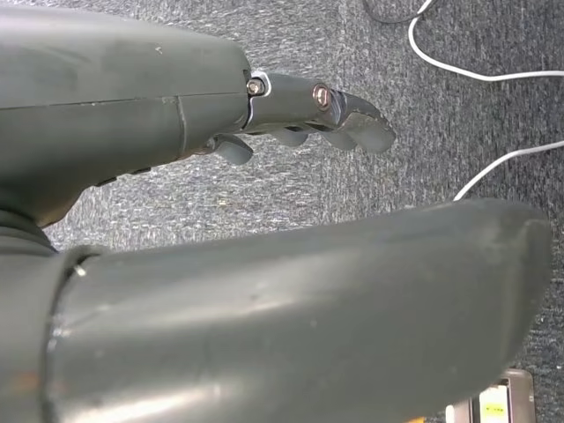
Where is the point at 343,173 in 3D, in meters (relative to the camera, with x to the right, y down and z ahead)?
(0.081, -0.050, 0.501)

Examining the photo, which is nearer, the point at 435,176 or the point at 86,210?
the point at 435,176

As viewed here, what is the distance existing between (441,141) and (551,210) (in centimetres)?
14.1

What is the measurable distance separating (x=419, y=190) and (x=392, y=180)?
1.37 inches

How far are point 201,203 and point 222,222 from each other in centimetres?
5.0

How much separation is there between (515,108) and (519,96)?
0.016m

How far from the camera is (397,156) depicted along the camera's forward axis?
0.479 meters

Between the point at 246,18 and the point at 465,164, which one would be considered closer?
the point at 465,164

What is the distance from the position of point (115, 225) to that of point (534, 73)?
2.070ft

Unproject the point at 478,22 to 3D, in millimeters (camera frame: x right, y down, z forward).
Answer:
(251, -241, 480)

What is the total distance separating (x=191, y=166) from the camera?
1.956 feet

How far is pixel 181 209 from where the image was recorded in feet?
1.925

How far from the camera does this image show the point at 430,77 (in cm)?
48.5

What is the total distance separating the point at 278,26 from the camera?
591 mm

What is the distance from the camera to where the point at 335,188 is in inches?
19.70

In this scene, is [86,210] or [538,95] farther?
[86,210]

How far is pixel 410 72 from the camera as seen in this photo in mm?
496

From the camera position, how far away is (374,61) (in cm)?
51.9

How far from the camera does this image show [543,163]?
1.386ft

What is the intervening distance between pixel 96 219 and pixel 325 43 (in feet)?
1.543

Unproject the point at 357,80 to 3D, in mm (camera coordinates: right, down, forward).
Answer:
(104, -180, 522)
